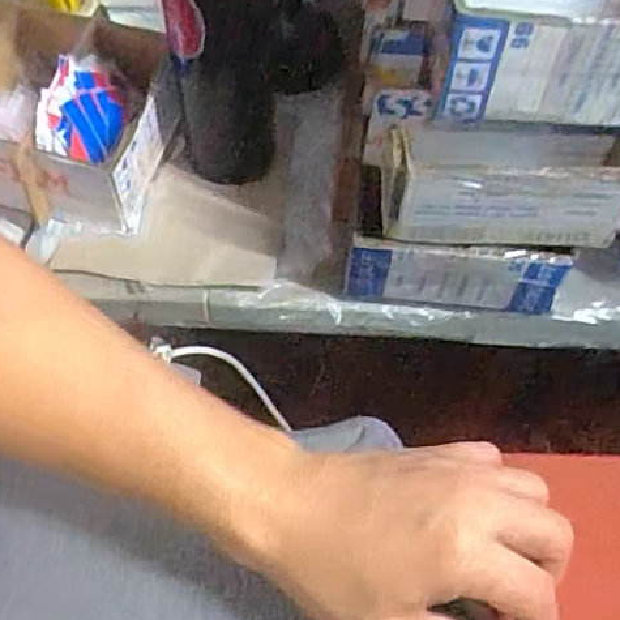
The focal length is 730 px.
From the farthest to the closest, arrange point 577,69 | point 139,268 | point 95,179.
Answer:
1. point 139,268
2. point 95,179
3. point 577,69

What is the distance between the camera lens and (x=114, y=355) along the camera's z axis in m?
0.295

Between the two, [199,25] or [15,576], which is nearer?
[15,576]

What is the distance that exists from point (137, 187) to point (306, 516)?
394mm

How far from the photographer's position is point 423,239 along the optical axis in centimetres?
50.4

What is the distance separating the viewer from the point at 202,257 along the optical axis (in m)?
0.618

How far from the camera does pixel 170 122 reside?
2.129 feet

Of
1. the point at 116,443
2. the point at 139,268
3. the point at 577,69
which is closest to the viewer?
the point at 116,443

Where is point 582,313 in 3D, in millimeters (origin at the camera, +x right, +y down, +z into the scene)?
(212, 3, 579)

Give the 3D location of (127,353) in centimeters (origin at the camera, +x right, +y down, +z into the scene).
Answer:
(-7.6, 1.8, 30.1)

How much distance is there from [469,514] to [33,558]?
0.202 metres

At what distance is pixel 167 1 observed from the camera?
50.4 cm

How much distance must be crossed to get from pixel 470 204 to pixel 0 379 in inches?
12.14

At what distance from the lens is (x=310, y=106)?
678 millimetres

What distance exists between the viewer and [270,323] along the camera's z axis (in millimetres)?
591

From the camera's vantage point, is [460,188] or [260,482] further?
[460,188]

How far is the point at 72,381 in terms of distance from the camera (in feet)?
0.929

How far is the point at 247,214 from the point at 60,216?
0.158 meters

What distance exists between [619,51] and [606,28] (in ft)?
0.061

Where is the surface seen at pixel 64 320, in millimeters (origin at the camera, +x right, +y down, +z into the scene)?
(-100, 4, 293)

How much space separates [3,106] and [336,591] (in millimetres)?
515

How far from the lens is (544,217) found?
1.560 ft
